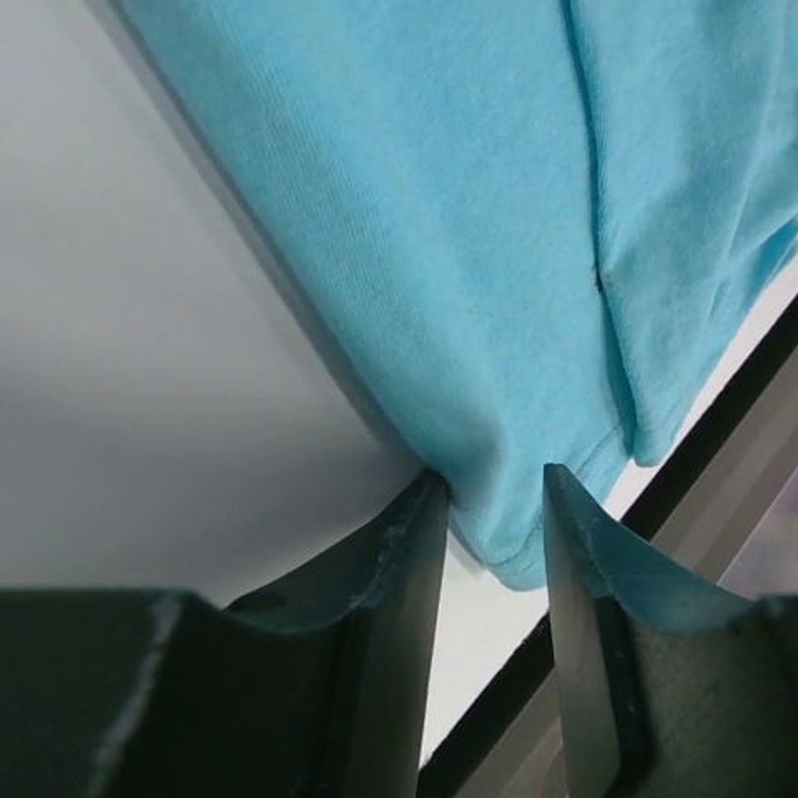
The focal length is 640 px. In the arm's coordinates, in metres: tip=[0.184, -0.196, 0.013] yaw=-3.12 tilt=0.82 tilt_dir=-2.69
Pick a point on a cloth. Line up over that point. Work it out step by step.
Cloth: at (532, 206)
Going straight down, the gripper lands at: (486, 473)
Gap right in the image ≈ 0.016 m
Gap up in the image ≈ 0.059 m
Image right, in the arm's axes = (cos(yaw), sin(yaw)) = (cos(-3.12), sin(-3.12)) = (-1.000, -0.022)
Image up, in the arm's axes = (-sin(yaw), cos(yaw)) = (0.022, -1.000)
Move = gap right × image right + gap up × image up = 0.016 × (-1.000, -0.022) + 0.059 × (0.022, -1.000) = (-0.015, -0.059) m
Goal = tip + move = (0.184, -0.196) + (-0.015, -0.059) = (0.169, -0.255) m
Length of the move = √((-0.015)² + (-0.059)²) = 0.061 m
Already lined up (within 0.02 m)? 0.061 ≥ 0.02, so no
